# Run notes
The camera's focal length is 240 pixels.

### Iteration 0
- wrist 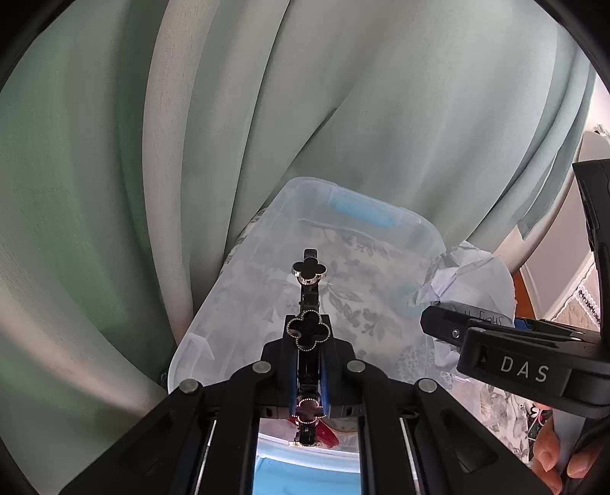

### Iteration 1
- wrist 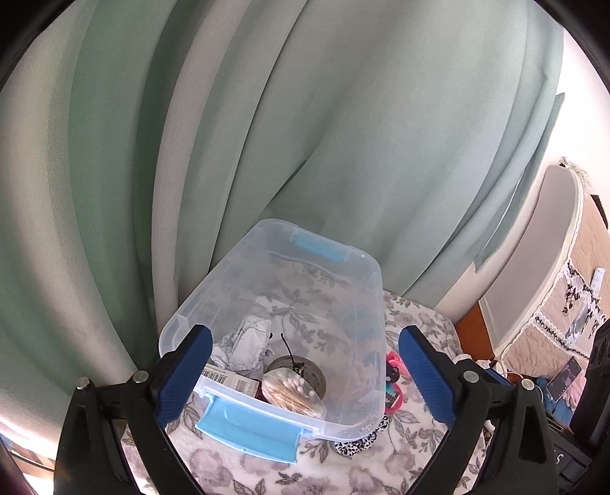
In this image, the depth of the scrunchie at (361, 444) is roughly 25 cm.
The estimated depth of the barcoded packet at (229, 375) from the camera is 20 cm.
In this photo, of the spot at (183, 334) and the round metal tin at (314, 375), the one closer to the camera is the spot at (183, 334).
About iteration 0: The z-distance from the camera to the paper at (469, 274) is 12 cm.
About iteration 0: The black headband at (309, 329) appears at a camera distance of 10 cm.
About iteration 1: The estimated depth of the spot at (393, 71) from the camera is 27 cm.
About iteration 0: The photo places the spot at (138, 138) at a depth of 17 cm.
